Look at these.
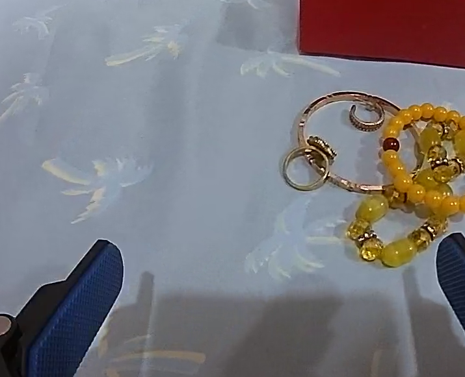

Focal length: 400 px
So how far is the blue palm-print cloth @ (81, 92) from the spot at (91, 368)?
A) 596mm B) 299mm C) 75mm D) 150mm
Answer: D
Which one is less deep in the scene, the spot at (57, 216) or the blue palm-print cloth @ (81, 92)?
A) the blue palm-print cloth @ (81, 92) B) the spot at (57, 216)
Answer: B
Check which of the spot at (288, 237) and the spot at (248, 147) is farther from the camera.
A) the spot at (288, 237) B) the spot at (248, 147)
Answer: B
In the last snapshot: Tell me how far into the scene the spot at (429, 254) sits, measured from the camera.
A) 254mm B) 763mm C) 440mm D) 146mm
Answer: D
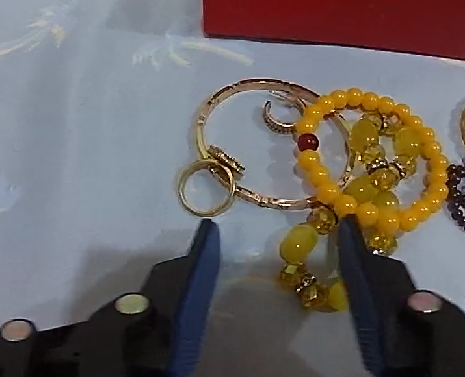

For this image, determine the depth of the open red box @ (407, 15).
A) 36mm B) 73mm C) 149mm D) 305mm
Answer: C
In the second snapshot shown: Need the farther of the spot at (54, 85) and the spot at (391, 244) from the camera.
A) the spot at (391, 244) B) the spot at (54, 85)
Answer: B
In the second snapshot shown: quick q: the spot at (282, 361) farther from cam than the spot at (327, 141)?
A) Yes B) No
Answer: B
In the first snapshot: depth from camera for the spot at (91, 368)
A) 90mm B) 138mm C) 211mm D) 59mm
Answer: B
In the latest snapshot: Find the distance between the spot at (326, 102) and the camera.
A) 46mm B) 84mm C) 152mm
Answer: C
